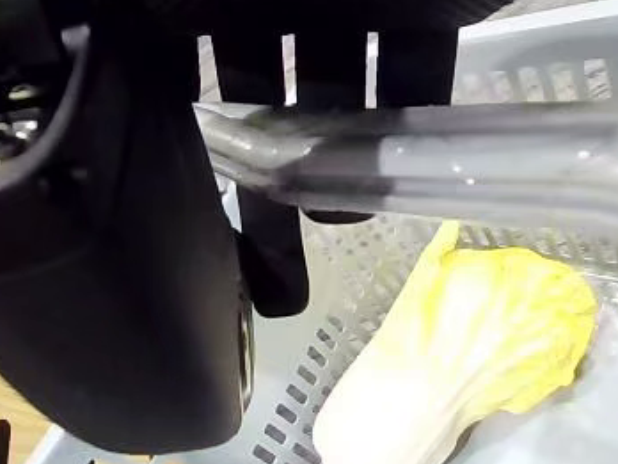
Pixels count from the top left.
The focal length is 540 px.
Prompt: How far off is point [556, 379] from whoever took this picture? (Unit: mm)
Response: Maybe 324 mm.

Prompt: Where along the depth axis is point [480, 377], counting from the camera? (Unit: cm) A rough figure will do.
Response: Looks like 33 cm.

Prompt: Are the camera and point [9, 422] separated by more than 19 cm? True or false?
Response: true

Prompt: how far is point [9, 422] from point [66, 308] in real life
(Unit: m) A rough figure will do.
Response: roughly 0.49 m

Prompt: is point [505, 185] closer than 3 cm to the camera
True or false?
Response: false

